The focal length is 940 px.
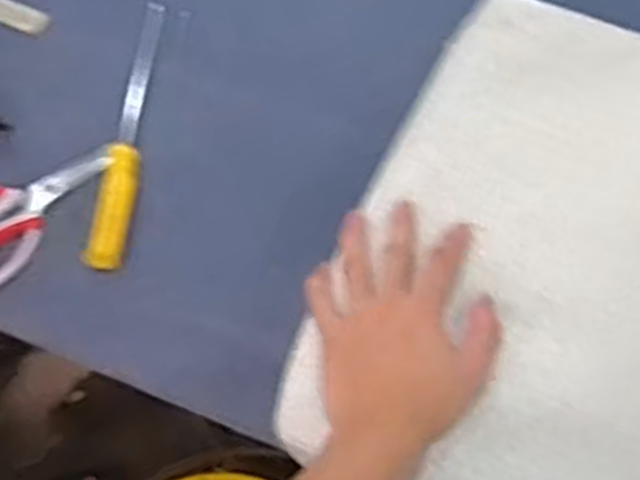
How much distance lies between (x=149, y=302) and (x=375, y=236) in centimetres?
20.4

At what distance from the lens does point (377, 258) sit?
2.296 feet

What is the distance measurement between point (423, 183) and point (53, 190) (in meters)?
0.346

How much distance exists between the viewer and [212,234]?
2.660ft

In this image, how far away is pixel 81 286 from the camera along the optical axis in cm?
82.2

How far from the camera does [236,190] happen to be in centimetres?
82.5

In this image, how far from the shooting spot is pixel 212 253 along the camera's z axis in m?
0.800

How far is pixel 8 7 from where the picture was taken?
1.024m

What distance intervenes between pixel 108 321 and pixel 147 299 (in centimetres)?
3.5

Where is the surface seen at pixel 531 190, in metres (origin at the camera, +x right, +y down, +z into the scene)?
(0.164, -0.038, 0.718)

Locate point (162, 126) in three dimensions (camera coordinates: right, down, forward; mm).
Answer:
(-137, -100, 899)

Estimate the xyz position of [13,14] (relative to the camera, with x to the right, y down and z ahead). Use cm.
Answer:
(-29.6, -21.9, 101.8)

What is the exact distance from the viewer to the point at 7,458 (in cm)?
166.5

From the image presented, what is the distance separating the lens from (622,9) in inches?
36.05

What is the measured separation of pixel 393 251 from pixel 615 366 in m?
0.183

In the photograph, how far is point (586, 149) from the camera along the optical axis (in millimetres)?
724

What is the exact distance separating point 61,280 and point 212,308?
13.8 centimetres
